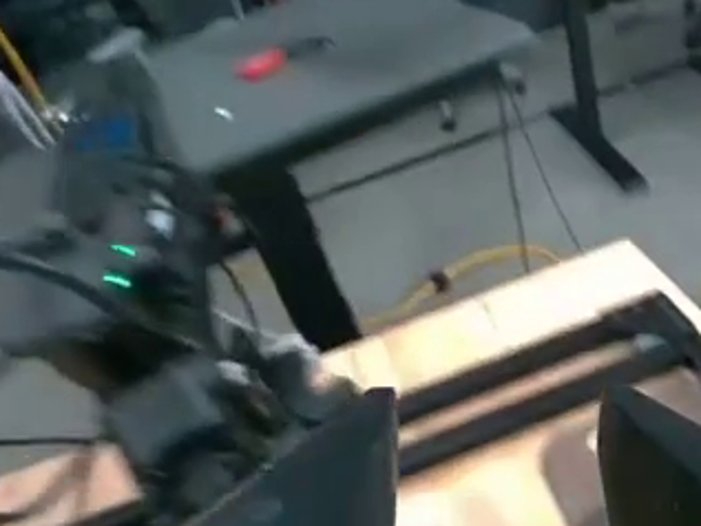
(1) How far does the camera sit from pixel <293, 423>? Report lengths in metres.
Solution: 0.388 metres
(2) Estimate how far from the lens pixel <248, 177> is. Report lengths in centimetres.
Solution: 88.5 centimetres
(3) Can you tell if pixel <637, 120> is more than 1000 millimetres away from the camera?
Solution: Yes
